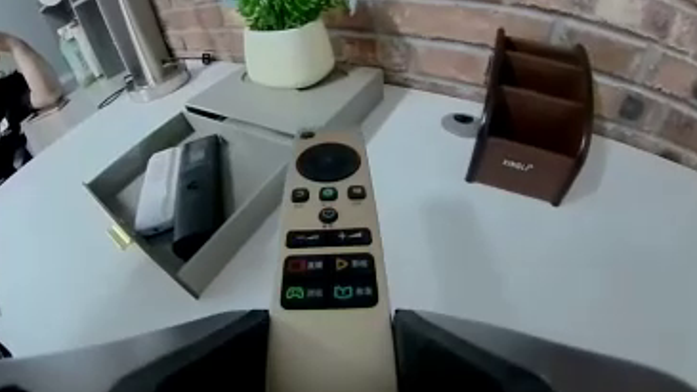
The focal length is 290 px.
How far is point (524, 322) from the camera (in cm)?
18.2
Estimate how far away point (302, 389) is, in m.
0.081
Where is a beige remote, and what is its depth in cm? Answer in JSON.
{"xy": [333, 385], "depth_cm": 8.1}
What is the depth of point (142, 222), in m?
0.275
